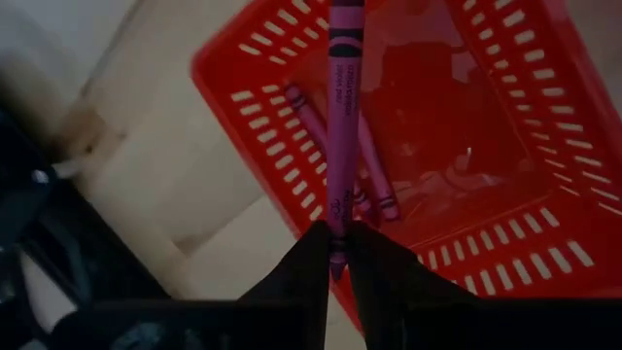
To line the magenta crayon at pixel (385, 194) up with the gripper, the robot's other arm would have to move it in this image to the left.
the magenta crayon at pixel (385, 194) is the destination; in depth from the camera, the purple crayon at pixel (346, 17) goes farther
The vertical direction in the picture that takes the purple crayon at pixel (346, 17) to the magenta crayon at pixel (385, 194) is down.
